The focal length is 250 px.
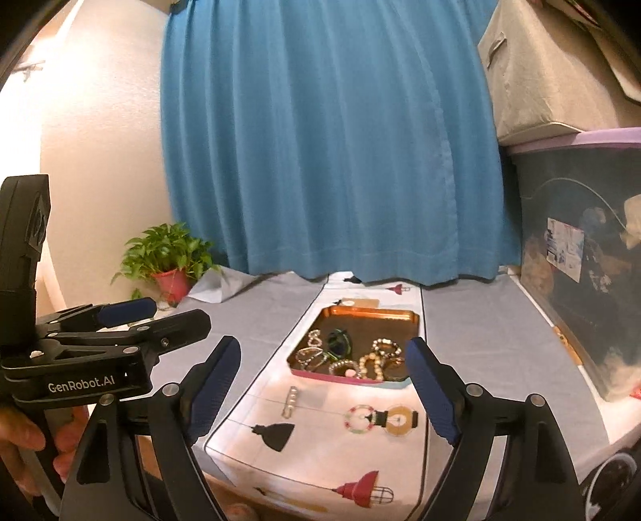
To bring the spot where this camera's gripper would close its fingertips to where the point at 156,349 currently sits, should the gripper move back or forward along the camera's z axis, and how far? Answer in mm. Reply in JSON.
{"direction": "back", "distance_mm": 28}

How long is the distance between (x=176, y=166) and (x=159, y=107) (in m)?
0.343

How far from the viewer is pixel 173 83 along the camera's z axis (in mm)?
713

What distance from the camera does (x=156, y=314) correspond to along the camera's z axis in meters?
0.766

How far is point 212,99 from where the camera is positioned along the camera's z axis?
0.697 meters

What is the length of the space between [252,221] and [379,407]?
0.722 metres

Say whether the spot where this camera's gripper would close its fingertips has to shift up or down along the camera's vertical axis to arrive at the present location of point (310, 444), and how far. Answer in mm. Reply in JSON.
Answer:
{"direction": "down", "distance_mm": 216}

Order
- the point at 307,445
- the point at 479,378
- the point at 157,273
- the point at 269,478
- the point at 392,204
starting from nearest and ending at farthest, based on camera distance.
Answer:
the point at 269,478, the point at 307,445, the point at 479,378, the point at 392,204, the point at 157,273

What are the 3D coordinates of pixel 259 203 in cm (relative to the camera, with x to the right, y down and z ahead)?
(-21.9, -24.0, 83.6)

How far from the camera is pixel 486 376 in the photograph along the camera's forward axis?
1.123 ft

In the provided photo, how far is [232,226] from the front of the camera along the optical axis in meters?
0.884

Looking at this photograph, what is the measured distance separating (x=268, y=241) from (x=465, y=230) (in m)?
0.679

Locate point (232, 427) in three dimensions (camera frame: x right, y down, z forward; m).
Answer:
(-0.146, 0.258, 0.329)

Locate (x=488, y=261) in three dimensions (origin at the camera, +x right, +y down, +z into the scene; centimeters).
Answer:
(51.0, -3.0, 62.7)

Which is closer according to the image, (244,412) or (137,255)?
(244,412)

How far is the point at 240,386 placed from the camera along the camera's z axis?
426mm

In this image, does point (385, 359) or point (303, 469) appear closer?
point (303, 469)

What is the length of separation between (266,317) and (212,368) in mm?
620

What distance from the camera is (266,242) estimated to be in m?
0.897

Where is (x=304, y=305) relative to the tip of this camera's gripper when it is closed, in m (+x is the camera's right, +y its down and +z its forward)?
(-0.052, 0.066, 0.604)

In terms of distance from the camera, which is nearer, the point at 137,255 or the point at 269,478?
the point at 269,478

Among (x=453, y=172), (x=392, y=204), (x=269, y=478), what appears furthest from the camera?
(x=392, y=204)

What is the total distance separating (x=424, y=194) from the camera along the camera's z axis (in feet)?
1.980

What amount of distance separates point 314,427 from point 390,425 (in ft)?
0.380

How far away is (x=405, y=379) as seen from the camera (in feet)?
1.232

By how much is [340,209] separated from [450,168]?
0.374 metres

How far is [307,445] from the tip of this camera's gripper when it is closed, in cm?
27.3
